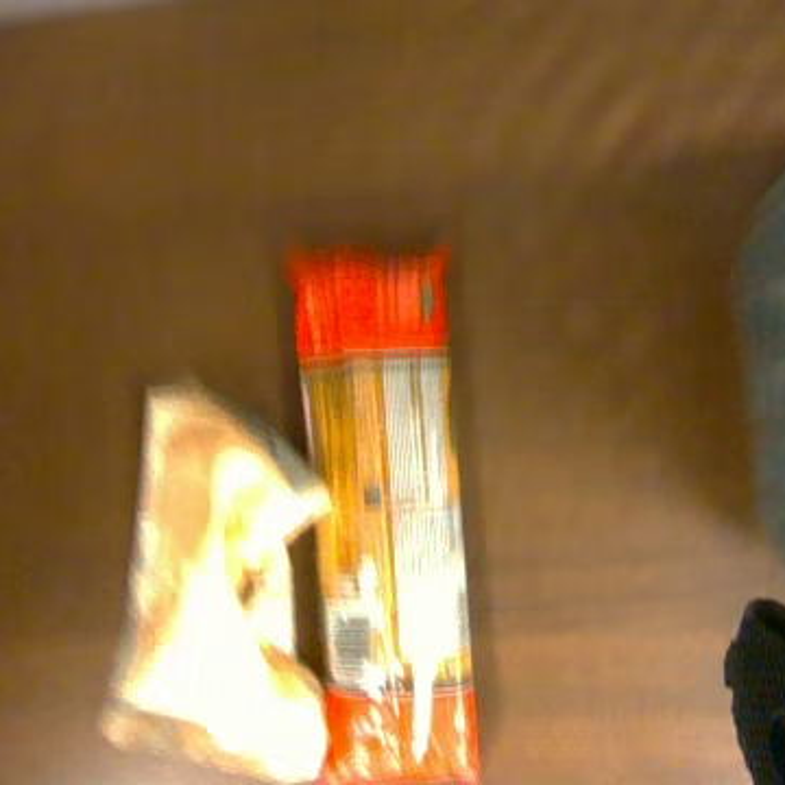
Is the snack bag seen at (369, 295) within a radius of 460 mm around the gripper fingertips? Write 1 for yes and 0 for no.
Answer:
1
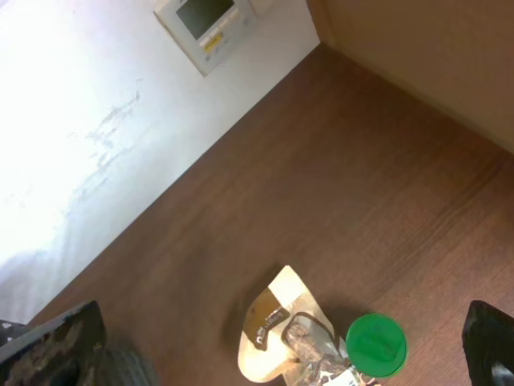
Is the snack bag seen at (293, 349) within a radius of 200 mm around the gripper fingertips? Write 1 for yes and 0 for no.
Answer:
0
